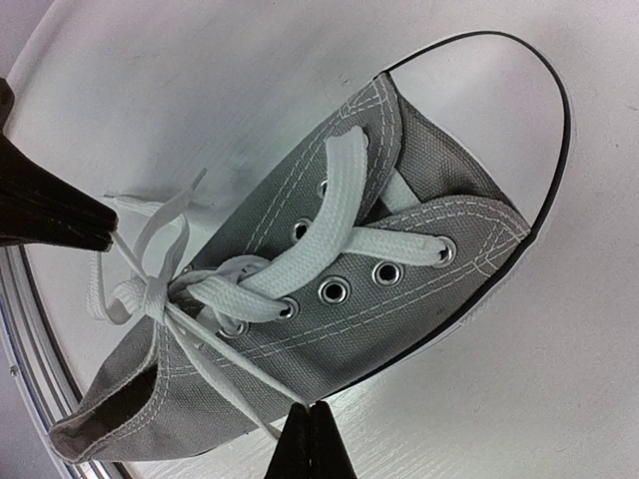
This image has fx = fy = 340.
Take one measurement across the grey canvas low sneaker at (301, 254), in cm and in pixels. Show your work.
Actual span ≈ 7.3 cm
Opposite edges: (259, 185), (373, 373)
Span in pixels = sqrt((373 - 259)^2 + (373 - 185)^2) = 220 px
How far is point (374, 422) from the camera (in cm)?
13.5
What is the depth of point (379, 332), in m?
0.100
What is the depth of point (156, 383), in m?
0.106
